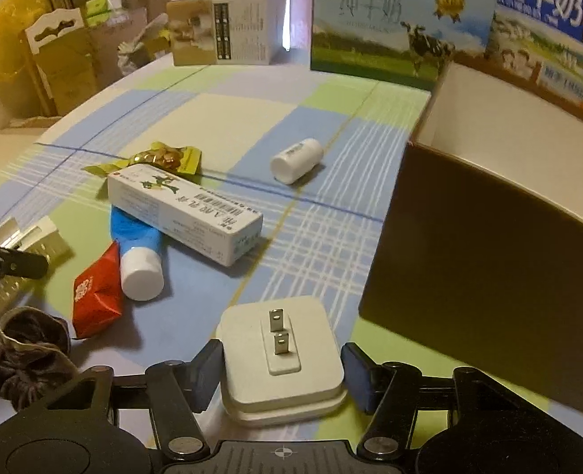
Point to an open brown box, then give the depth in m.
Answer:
[483, 273], 0.130 m

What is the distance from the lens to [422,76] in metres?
0.464

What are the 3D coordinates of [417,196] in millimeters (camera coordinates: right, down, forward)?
(50, -17, 127)

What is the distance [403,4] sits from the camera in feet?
1.271

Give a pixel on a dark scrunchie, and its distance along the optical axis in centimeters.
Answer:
(30,362), 12.7 centimeters

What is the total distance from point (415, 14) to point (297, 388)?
0.514 m

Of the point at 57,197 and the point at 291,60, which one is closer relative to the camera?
the point at 57,197

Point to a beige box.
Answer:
[225,27]

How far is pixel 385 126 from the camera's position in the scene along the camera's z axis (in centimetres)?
37.6

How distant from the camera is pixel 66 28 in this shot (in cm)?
101.9

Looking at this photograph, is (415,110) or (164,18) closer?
(415,110)

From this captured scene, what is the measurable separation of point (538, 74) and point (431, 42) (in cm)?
18.6

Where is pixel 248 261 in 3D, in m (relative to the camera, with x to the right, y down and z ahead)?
(-0.030, 0.017, 0.230)

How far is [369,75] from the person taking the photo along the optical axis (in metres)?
0.488

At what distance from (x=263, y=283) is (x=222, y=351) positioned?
0.301 feet

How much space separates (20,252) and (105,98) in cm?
39.3

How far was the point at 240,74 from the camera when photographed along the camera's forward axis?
494 mm

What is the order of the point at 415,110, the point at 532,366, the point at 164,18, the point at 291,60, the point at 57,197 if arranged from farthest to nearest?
the point at 164,18 > the point at 291,60 > the point at 415,110 > the point at 57,197 > the point at 532,366

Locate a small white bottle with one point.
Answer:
[297,160]

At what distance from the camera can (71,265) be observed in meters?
0.222

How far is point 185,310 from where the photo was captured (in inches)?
7.88

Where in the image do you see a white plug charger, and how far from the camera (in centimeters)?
(280, 356), 12.8 centimeters
